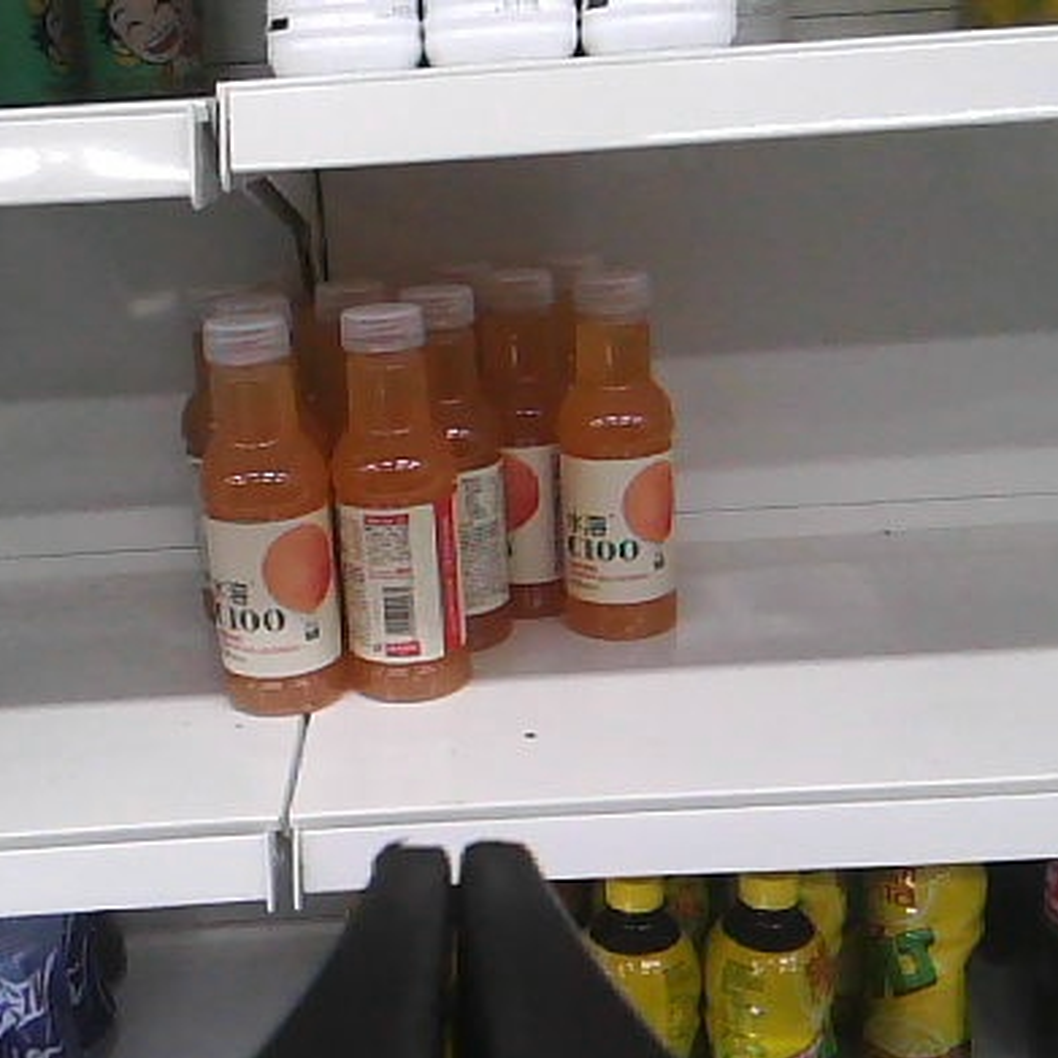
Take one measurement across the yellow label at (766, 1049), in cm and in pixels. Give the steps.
Physical size: about 5.4 cm
Opposite edges: (714, 1048), (819, 1050)
Apparent size = sqrt((819 - 714)^2 + (1050 - 1048)^2) = 105 px
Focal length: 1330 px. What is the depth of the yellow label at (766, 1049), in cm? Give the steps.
Distance from the camera = focal length * physical size / apparent size = 1330 * 5.4 / 105 = 68.4 cm
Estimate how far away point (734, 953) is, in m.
0.692
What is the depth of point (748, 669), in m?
0.699
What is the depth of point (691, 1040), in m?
0.719
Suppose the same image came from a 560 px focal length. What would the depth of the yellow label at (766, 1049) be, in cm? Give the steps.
Distance from the camera = focal length * physical size / apparent size = 560 * 5.4 / 105 = 28.8 cm
